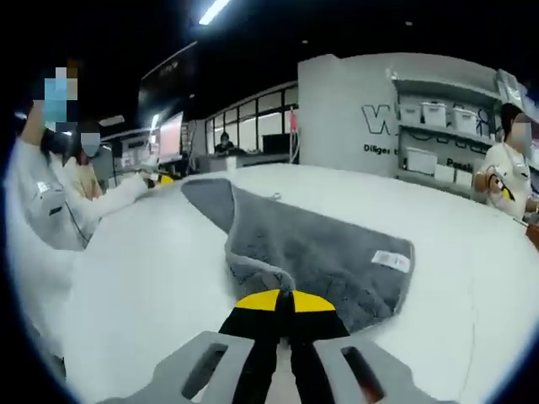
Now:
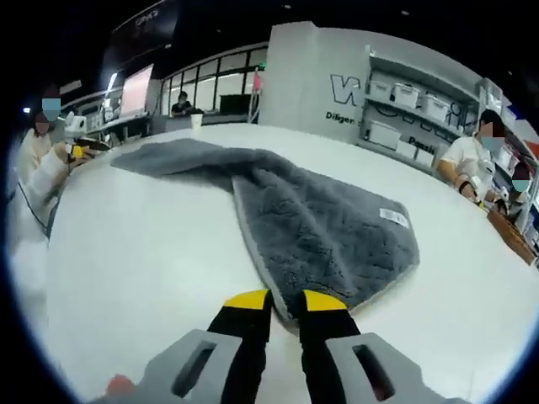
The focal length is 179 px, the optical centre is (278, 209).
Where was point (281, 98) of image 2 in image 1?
[319, 136]
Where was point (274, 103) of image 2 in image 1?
[312, 140]
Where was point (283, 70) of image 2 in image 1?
[316, 106]
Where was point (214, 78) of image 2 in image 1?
[254, 118]
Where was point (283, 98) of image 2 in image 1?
[321, 135]
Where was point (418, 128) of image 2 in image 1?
[454, 147]
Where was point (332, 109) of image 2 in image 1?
[368, 141]
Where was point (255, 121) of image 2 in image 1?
[296, 160]
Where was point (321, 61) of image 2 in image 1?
[350, 93]
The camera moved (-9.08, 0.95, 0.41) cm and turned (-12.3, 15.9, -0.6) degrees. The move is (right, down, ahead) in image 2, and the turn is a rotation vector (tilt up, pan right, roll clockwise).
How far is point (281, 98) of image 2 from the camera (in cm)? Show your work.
Same point in image 1: (319, 136)
Lens distortion: too large to triangulate
Depth by eye ≈ 250.8 cm
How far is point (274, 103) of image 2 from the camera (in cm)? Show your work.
Same point in image 1: (312, 140)
Lens distortion: too large to triangulate
Depth by eye ≈ 258.0 cm
